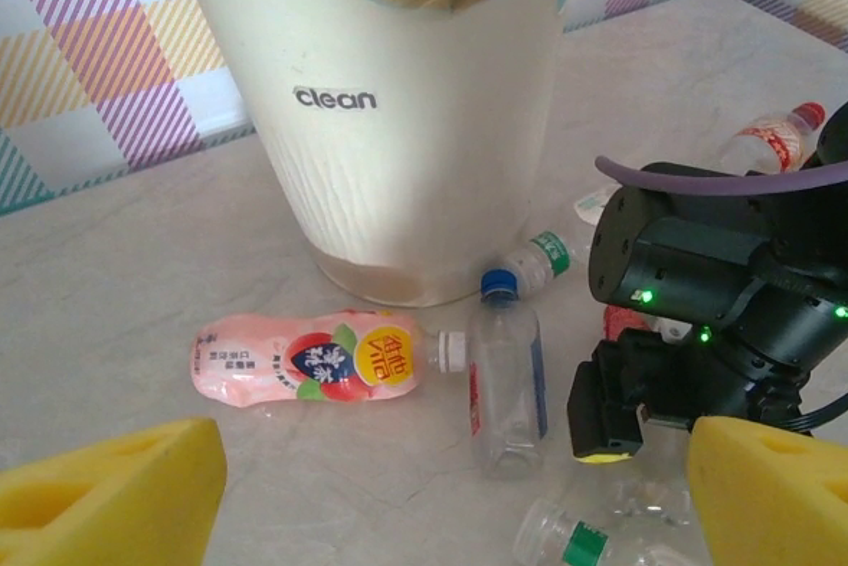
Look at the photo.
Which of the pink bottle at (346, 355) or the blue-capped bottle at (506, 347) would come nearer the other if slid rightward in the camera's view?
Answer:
the pink bottle
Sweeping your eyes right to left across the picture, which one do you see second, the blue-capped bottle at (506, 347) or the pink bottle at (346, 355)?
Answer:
the pink bottle
